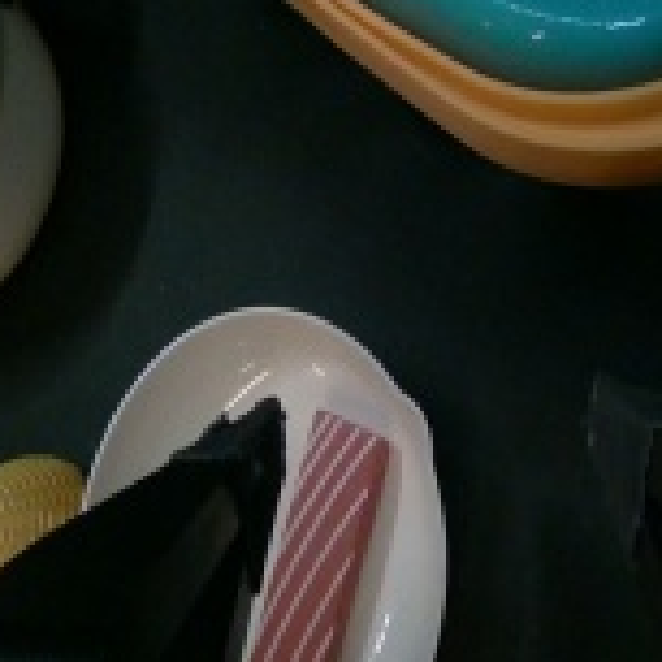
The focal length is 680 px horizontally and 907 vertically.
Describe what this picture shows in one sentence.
A black gripper finger reaches over a white dish holding a reddish block with pale diagonal stripes, on a dark surface with an orange-rimmed turquoise object, a ridged yellow object and a pale rounded object near the edges.
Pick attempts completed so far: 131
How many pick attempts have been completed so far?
131 pick attempts have been completed so far.
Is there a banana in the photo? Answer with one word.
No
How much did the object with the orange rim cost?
Can't tell from the photo.
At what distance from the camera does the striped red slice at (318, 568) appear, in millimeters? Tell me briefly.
Looks like 212 mm.
